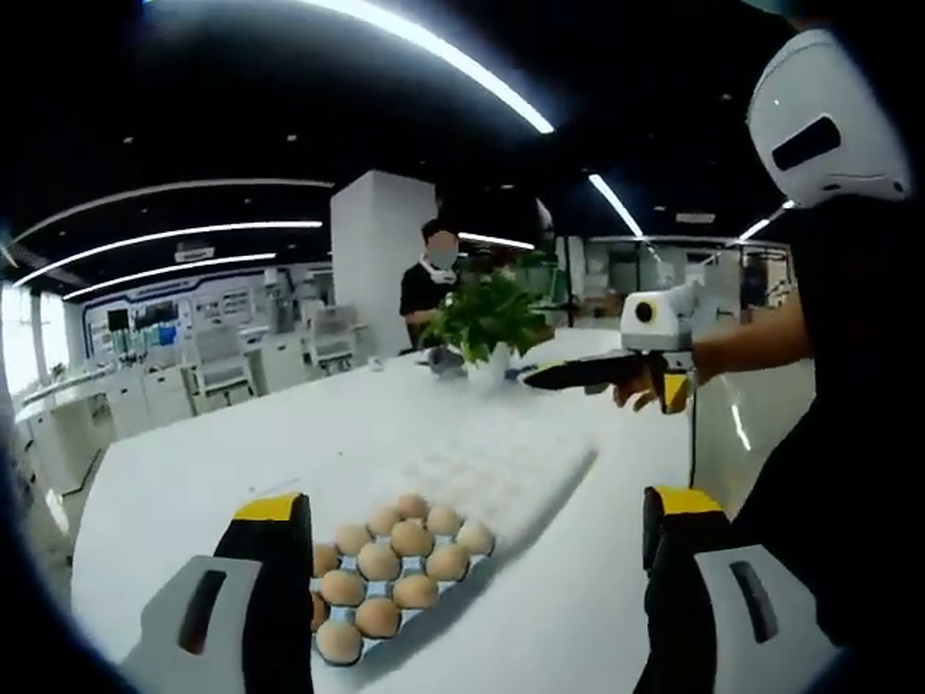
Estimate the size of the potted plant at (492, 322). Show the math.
Physical span: about 28.4 cm
Opposite edges: (452, 294), (530, 348)
Span in the image = sqrt((530 - 452)^2 + (348 - 294)^2) = 95 px
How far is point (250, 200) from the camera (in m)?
3.056
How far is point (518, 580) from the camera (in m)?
0.260
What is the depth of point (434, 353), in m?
1.088
